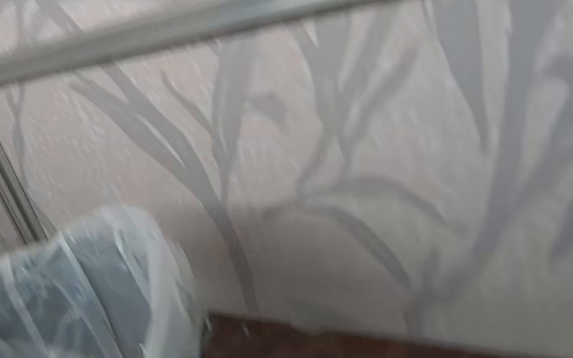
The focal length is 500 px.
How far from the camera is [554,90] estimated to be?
0.47 metres

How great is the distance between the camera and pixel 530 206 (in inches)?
20.94

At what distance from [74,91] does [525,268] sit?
1.771 ft

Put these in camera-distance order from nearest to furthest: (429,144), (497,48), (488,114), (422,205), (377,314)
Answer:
(497,48) < (488,114) < (429,144) < (422,205) < (377,314)

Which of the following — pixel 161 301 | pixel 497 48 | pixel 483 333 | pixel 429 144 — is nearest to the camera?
pixel 161 301

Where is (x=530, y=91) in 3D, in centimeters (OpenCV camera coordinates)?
(19.1, -7.2, 47.3)

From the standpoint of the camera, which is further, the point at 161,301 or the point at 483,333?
the point at 483,333

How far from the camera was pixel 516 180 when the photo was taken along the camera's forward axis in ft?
1.71

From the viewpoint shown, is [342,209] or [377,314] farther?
[377,314]

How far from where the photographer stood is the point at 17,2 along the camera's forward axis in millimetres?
579

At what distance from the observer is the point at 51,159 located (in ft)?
2.37

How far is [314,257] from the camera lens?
0.65 meters

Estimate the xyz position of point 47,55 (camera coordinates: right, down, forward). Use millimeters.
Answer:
(-308, -148, 585)

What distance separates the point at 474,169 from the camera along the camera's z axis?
0.53 meters

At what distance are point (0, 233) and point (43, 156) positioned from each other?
0.555 ft

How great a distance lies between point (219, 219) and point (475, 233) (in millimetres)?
287

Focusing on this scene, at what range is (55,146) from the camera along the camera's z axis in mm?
704

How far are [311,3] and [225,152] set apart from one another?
0.727 feet

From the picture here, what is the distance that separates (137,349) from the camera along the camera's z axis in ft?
1.49

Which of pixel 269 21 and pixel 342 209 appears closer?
pixel 269 21

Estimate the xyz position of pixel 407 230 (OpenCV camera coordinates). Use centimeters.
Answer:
(11.7, 4.6, 58.8)

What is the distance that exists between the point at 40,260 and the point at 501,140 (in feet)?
1.39

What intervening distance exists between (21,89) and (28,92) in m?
0.01
